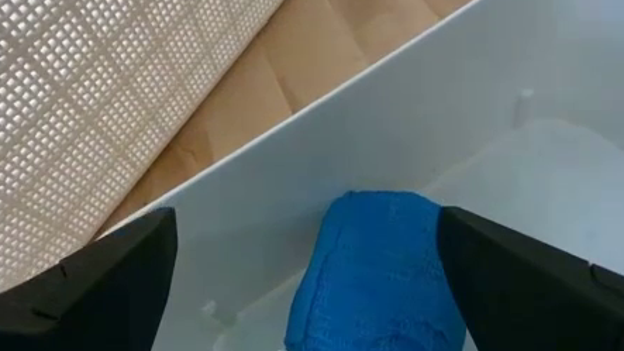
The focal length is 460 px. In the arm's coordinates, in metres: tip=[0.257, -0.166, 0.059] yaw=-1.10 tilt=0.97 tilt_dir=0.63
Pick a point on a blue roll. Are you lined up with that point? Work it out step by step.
Blue roll: pixel (378, 288)
Going straight down, the gripper lands at: (326, 269)
Error right in the image ~ 0.014 m
Error up in the image ~ -0.007 m
Image right, in the arm's axes = (cos(yaw), sin(yaw)) = (cos(-1.10), sin(-1.10)) = (0.454, -0.891)
Image up, in the arm's axes = (-sin(yaw), cos(yaw)) = (0.891, 0.454)
Move = error right * image right + error up * image up = 0.014 * (0.454, -0.891) + (-0.007) * (0.891, 0.454) = (0.000, -0.016) m
New position = tip + move = (0.257, -0.166) + (0.000, -0.016) = (0.257, -0.182) m
Distance to move = sqrt(0.000**2 + (-0.016)**2) = 0.016 m
Lined up (within 0.02 m)? 0.016 < 0.02, so yes
